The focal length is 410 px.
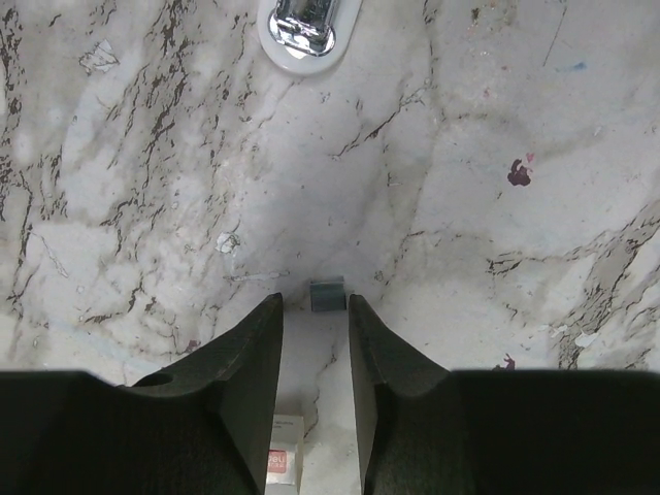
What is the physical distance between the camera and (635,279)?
15.5 cm

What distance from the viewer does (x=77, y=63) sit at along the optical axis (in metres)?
0.124

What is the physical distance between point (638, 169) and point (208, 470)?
162mm

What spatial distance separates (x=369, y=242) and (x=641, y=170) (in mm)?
99

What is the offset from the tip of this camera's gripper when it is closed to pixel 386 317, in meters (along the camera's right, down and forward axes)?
(0.027, 0.006, 0.007)

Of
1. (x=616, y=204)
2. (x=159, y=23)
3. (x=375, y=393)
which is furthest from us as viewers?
(x=616, y=204)

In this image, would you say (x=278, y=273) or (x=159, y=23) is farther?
(x=278, y=273)

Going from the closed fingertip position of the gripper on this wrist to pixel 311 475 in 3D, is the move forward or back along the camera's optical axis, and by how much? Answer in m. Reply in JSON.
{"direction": "forward", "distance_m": 0.032}

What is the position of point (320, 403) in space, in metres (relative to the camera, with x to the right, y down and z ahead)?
(-0.006, 0.063, 0.168)

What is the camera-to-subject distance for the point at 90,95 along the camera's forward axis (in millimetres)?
127

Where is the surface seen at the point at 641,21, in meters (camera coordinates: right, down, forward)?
(0.097, -0.073, 0.126)

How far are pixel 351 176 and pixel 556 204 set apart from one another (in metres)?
0.075

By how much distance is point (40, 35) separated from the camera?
0.121m

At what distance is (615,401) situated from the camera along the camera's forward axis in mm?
33

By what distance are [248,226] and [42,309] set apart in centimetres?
8.5

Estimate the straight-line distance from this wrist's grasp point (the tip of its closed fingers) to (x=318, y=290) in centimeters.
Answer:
0.5

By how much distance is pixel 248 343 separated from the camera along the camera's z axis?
0.319 ft

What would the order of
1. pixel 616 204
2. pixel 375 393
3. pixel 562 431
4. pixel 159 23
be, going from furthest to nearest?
pixel 616 204, pixel 159 23, pixel 375 393, pixel 562 431

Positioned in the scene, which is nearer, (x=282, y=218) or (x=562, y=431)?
(x=562, y=431)

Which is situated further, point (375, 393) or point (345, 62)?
point (345, 62)

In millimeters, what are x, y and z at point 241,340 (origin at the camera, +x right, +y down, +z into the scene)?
(-22, 22, 99)

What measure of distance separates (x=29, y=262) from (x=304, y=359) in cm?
10.7

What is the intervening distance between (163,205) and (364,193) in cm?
7.0

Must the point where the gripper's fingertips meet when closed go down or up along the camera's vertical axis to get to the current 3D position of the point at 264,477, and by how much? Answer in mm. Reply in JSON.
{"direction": "down", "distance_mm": 47}

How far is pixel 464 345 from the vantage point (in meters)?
0.162

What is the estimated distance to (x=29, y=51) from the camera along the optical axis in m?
0.122

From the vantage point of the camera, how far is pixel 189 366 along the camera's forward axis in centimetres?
8.2
